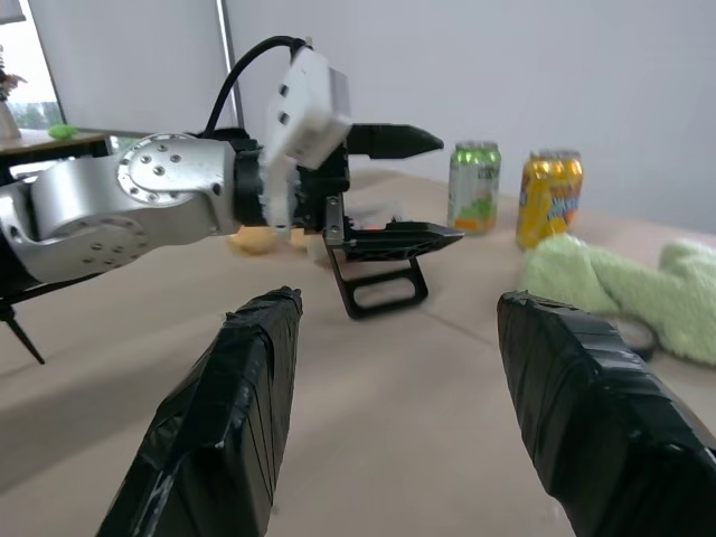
Based on this photo, what's the distance between the surface at (209,352) and the surface at (55,261)?
Answer:
24.2 cm
From where the camera stands, is the surface at (496,162) or the surface at (130,481) closer?
Answer:
the surface at (130,481)
how far away is the surface at (458,176) from the camera in this shot
Answer:
51.3 cm
Is it the case that the surface at (55,261) is closer to the camera than the surface at (442,285)? Answer yes or no.
Answer:
yes
Estimate the real-world distance between the surface at (496,162) and the surface at (458,176).
Answer:
4.4 cm
What depth does the camera see the surface at (209,352) at?
Answer:
6.8 cm
Depth estimate for the surface at (172,423), please.
Answer:
6.0 cm
